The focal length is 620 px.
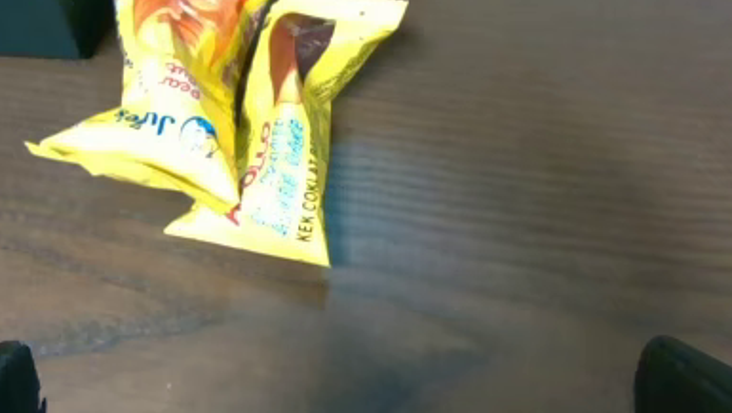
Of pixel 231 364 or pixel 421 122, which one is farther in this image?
pixel 421 122

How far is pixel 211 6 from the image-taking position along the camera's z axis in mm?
211

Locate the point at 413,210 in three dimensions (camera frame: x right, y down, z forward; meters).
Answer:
(0.016, 0.001, 0.217)

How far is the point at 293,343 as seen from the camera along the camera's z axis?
0.631ft

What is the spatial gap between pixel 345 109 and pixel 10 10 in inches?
4.99

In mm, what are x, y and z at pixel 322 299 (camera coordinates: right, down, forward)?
(-14, 30, 200)

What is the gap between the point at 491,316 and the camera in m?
0.20

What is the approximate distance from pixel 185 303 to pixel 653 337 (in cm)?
14.9

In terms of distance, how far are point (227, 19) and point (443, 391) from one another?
142 millimetres

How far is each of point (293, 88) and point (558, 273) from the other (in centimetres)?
10.7

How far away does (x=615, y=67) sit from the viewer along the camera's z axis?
25.7 cm

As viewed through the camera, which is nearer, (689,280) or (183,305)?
(183,305)

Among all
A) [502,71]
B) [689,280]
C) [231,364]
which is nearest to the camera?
[231,364]

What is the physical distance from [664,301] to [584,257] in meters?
0.03

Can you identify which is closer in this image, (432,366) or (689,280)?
(432,366)

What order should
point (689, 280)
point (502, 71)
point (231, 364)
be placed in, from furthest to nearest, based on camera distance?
point (502, 71) → point (689, 280) → point (231, 364)

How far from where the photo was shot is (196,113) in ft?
0.61

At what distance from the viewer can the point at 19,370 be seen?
0.09 metres

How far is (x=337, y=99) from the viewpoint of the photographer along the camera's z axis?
0.24m

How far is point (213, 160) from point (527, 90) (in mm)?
131

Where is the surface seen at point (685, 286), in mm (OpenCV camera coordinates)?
(106, 26, 214)

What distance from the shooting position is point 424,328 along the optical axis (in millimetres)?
199

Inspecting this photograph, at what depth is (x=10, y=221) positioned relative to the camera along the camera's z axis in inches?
7.93
